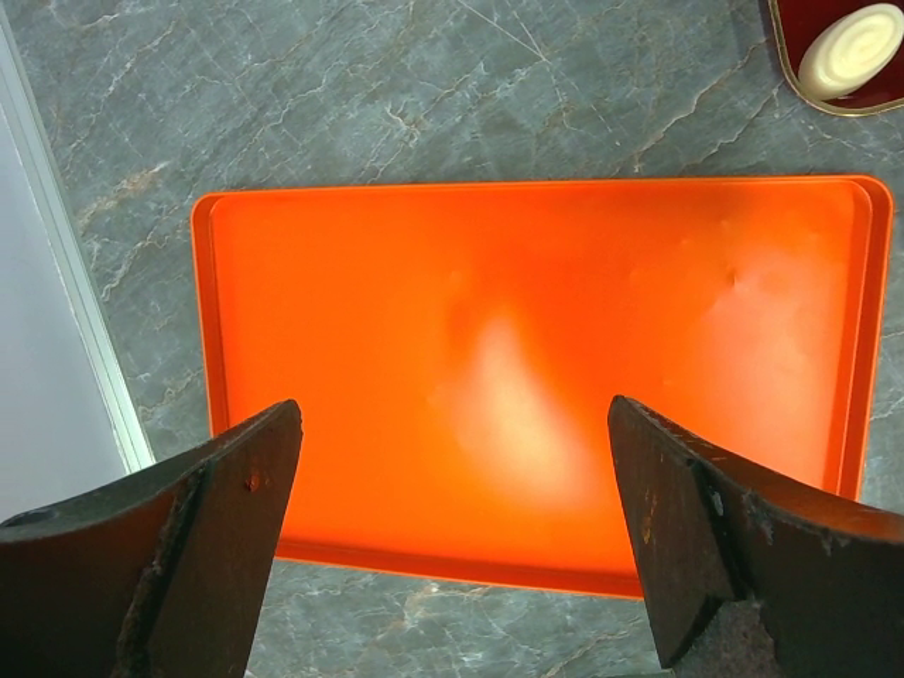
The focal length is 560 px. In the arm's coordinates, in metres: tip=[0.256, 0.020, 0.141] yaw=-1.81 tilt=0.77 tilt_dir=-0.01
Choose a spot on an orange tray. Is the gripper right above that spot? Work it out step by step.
Orange tray: pixel (454, 331)
Going straight down, the gripper lands at: (514, 342)
Offset right in the image: about -0.031 m
Offset up in the image: about 0.005 m
Image right, in the arm's axes = (cos(yaw), sin(yaw)) = (cos(-1.81), sin(-1.81)) = (-0.237, -0.972)
Image up, in the arm's axes = (-sin(yaw), cos(yaw)) = (0.972, -0.237)
Move = offset right * image right + offset up * image up = -0.031 * (-0.237, -0.972) + 0.005 * (0.972, -0.237) = (0.012, 0.029) m
New position = tip + move = (0.256, 0.020) + (0.012, 0.029) = (0.268, 0.049) m
Distance to move = sqrt(0.012^2 + 0.029^2) = 0.031 m
Lined up (within 0.02 m)? 0.031 >= 0.02, so no
